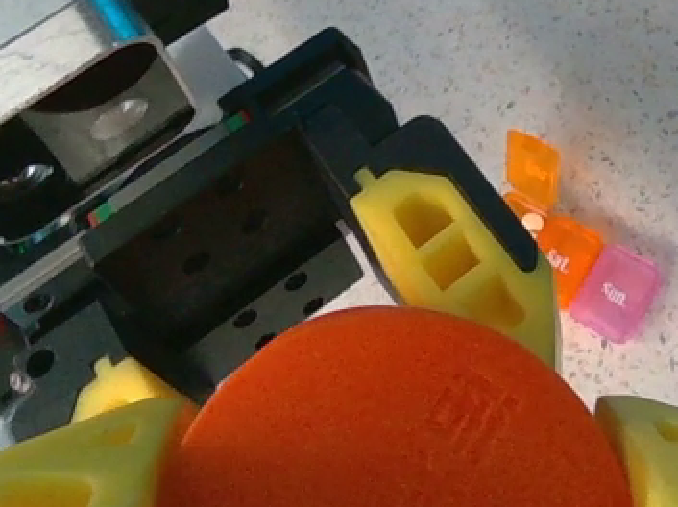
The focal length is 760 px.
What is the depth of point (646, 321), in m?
0.351
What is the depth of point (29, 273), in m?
0.162
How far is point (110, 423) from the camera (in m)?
0.082
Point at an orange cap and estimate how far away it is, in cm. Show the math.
Position in the image: (390, 459)
Edge pixels: (164, 459), (615, 459)
Size in the image = 615 - 164 = 451 px
True size ≈ 4.5 cm
Distance from the camera = focal length × true size / size in the image = 760 × 4.5 / 451 = 7.6 cm
